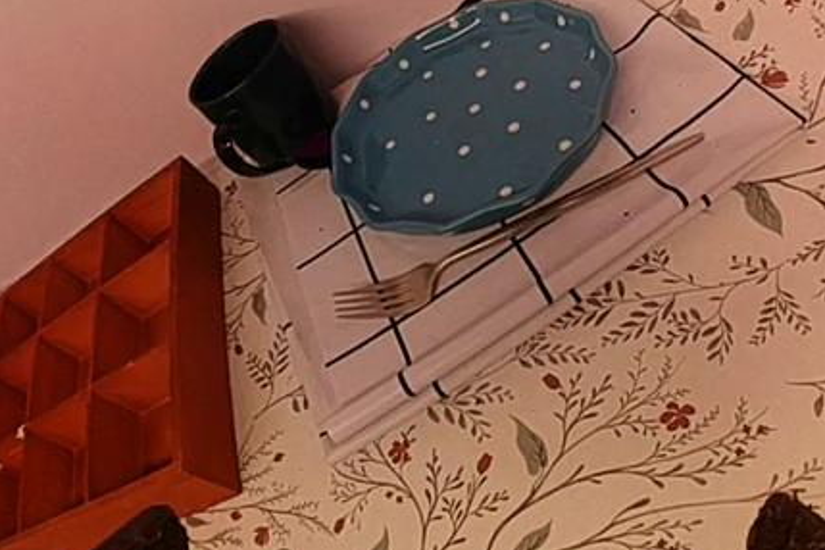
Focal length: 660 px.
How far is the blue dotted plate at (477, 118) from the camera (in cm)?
41.2
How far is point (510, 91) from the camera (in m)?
0.418
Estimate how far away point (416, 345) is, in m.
0.347
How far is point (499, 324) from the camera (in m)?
0.313
